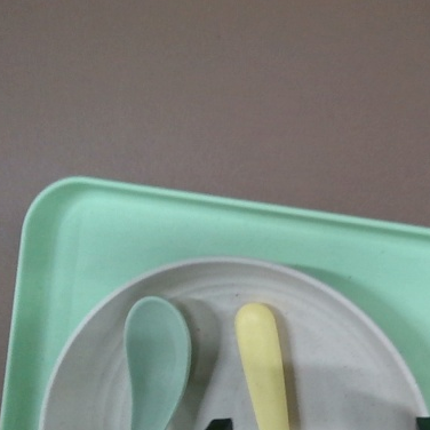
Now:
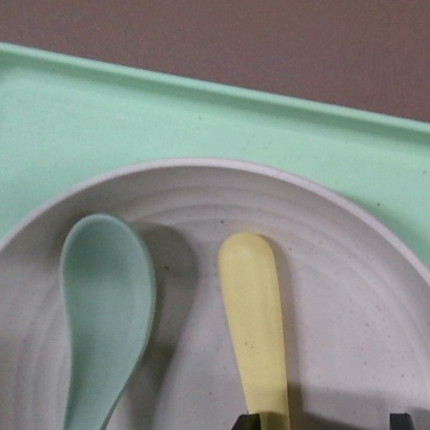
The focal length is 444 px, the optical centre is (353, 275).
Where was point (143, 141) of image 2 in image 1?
[179, 237]
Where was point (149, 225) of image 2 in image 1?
[185, 300]
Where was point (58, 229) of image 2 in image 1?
[123, 307]
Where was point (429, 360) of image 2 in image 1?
[391, 392]
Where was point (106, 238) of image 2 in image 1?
[156, 312]
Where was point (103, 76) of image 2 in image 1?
[150, 194]
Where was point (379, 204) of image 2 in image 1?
[350, 276]
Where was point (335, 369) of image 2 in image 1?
[323, 401]
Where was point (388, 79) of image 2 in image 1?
[352, 185]
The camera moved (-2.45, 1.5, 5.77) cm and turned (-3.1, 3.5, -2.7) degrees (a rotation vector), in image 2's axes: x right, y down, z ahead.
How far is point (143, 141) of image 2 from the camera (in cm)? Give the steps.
In image 1: (179, 237)
Lens distortion: small
With the camera's turn undone = (179, 237) rotated by (3.1, -3.5, 2.7) degrees = (148, 202)
Parallax in y = 202 - 141 = 61 px
Pixels from centre = 202 - 275 = -73 px
Depth = (focal length * move down - pixels from centre * move ahead) / parallax = (444 * 1.5 - (-73) * 5.77) / 61 = (666 - (-421.21)) / 61 = 1087.21 / 61 = 17.8 cm
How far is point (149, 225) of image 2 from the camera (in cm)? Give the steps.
In image 1: (185, 300)
Lens distortion: small
With the camera's turn undone = (185, 300) rotated by (3.1, -3.5, 2.7) degrees = (153, 268)
Parallax in y = 268 - 225 = 43 px
Pixels from centre = 268 - 275 = -7 px
Depth = (focal length * move down - pixels from centre * move ahead) / parallax = (444 * 1.5 - (-7) * 5.77) / 43 = (666 - (-40.39)) / 43 = 706.39 / 43 = 16.4 cm
